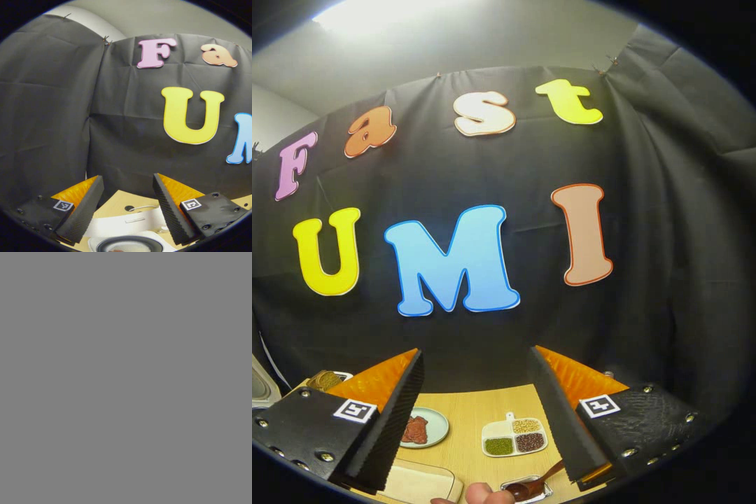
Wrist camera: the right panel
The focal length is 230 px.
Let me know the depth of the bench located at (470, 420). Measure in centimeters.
Roughly 45.4 centimeters.
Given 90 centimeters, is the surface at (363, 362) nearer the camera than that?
yes
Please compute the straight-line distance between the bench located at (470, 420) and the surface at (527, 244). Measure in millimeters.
It's about 587 millimeters.
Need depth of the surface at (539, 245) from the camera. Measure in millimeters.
579 millimeters.
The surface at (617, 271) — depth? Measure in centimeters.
That's 60.2 centimeters.
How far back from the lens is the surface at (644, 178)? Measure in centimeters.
Estimated at 56.6 centimeters.
